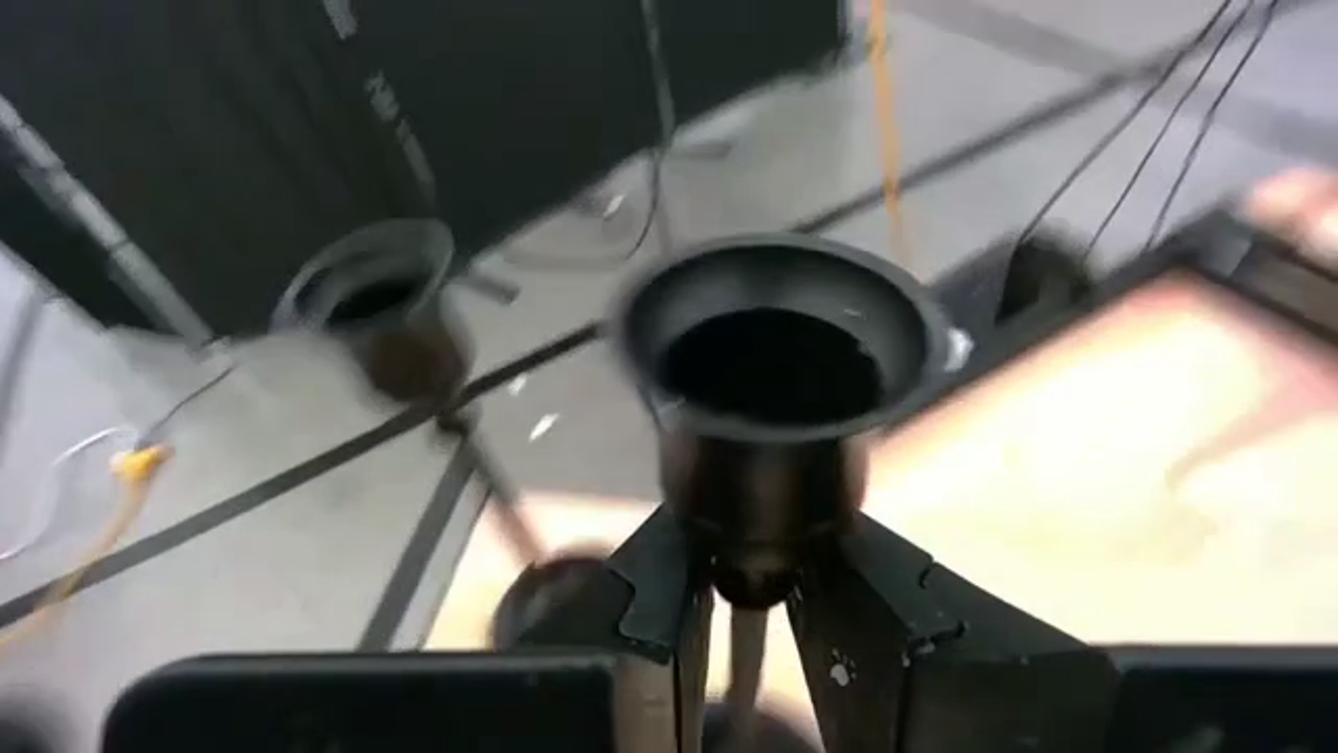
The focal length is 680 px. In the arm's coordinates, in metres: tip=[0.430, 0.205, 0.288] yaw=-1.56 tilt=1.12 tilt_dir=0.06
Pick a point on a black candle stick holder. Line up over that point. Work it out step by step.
Black candle stick holder: at (774, 367)
Spot straight below the gripper: (736, 501)
Offset right in the image ~ 0.007 m
Offset up in the image ~ 0.003 m
Image right, in the arm's axes = (cos(yaw), sin(yaw)) = (cos(-1.56), sin(-1.56)) = (0.011, -1.000)
Image up, in the arm's axes = (-sin(yaw), cos(yaw)) = (1.000, 0.011)
Move = offset right * image right + offset up * image up = 0.007 * (0.011, -1.000) + 0.003 * (1.000, 0.011) = (0.003, -0.007) m
Target = tip + move = (0.430, 0.205) + (0.003, -0.007) = (0.433, 0.198) m
Distance to move = sqrt(0.003**2 + (-0.007)**2) = 0.008 m
Lined up before the move (within 0.02 m)? 0.008 < 0.02, so yes
